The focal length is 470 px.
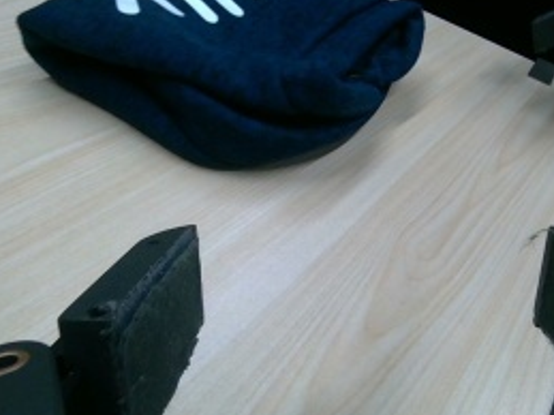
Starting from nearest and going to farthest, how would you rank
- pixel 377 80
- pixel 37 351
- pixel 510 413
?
1. pixel 37 351
2. pixel 510 413
3. pixel 377 80

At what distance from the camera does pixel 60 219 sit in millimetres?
193

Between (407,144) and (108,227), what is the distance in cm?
17.0

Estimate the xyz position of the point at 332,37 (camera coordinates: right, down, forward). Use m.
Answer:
(0.034, -0.101, 0.277)

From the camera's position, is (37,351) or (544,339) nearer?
(37,351)

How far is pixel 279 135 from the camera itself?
21.4cm

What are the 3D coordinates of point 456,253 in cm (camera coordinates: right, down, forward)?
(8.5, 2.2, 21.0)

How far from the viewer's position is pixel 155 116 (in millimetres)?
229

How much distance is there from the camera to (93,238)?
18.8cm

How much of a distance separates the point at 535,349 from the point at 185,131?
18.0 cm

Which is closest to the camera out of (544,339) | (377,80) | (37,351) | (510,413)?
(37,351)

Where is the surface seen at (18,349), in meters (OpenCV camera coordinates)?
(-0.035, 0.020, 0.067)

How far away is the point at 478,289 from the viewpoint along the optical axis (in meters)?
0.196

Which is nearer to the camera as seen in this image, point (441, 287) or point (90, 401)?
point (90, 401)

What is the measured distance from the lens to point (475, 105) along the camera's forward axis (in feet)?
1.051

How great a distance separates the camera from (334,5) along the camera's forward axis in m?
0.291

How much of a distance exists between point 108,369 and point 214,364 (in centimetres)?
9.5

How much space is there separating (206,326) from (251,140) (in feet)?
0.281

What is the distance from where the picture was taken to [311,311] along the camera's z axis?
6.96 inches

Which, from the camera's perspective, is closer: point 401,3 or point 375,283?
point 375,283

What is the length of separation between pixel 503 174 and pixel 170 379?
0.243m

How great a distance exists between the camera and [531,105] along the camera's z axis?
0.335 meters

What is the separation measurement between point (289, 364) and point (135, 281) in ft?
0.320
